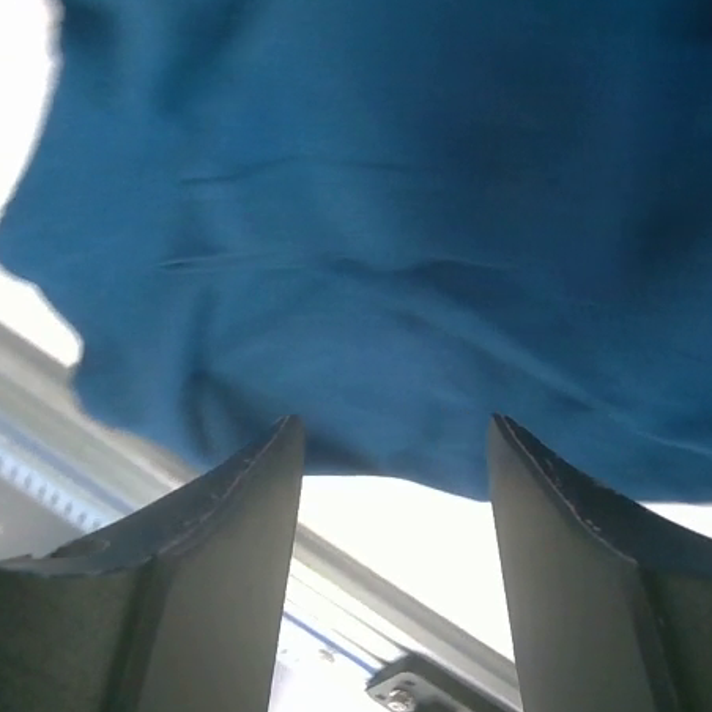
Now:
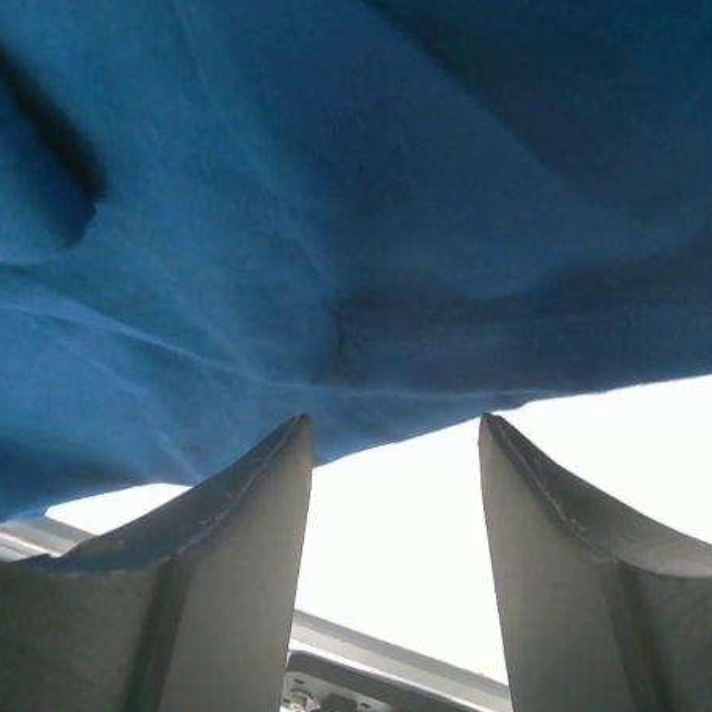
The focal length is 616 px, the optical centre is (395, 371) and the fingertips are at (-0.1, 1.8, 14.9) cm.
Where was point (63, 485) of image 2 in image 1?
[309, 459]
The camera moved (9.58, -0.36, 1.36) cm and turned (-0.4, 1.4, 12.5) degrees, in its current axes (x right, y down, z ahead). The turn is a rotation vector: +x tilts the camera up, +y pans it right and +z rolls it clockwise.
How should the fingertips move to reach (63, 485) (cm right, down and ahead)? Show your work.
In image 1: (309, 459)
Lens distortion: small
Corrected for the turn = (309, 459) rotated by (0.4, -1.4, -12.5) degrees = (315, 473)
Shift in x = 315 − 63 = 252 px
Pixels from centre = 315 − 395 = -80 px
Depth = (focal length × move right − pixels from centre × move ahead) ÷ shift = (616 × 9.58 − (-80) × 1.36) ÷ 252 = (5901.28 − (-108.8)) ÷ 252 = 6010.08 ÷ 252 = 23.8 cm
Right of the camera ≈ -13.0 cm
Down from the camera ≈ 4.4 cm
From the fingertips = (right, down, depth) − fingertips = (-13.0, 4.4, 23.8) − (-0.1, 1.8, 14.9) = (-12.9, 2.6, 8.9) cm
Between the fingers? no
